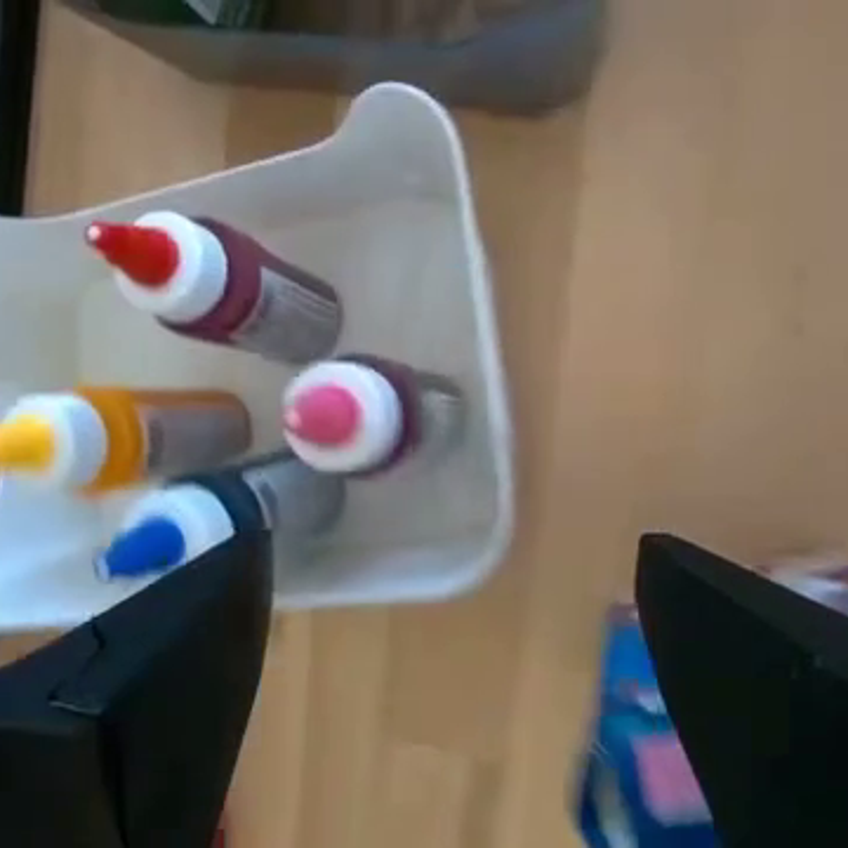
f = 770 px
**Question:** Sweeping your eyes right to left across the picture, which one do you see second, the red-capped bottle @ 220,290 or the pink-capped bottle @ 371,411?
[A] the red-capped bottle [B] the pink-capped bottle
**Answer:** [A] the red-capped bottle

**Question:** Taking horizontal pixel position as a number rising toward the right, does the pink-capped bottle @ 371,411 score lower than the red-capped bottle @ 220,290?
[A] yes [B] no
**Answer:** [B] no

